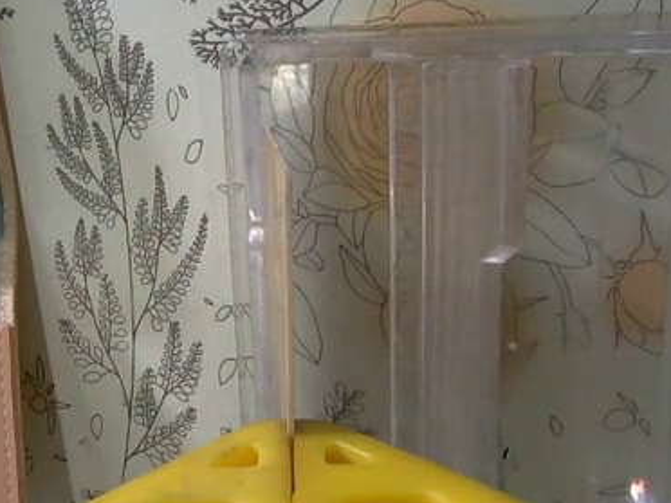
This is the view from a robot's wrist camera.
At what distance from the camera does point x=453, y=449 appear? 14.6cm
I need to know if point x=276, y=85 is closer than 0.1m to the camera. no
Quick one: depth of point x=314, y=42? 12.9cm
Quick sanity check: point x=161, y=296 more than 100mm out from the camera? yes
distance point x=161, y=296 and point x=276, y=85 5.3cm
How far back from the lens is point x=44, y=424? 16.7cm
